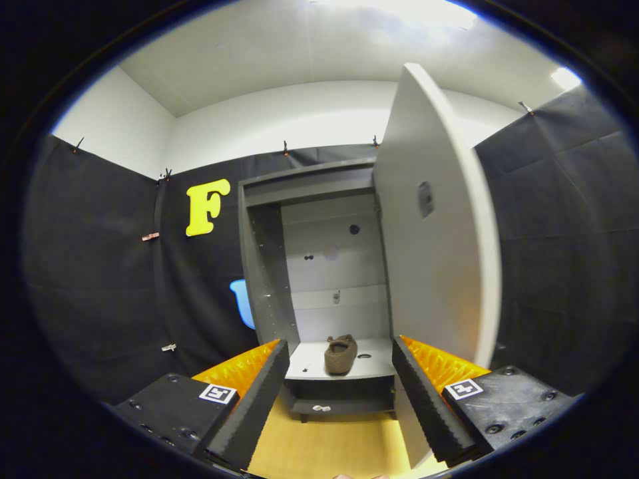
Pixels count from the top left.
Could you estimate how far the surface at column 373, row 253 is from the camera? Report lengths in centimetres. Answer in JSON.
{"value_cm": 73.3}
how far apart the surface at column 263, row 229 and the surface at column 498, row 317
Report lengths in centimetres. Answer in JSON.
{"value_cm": 111.1}
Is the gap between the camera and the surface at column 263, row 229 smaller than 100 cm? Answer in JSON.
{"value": true}
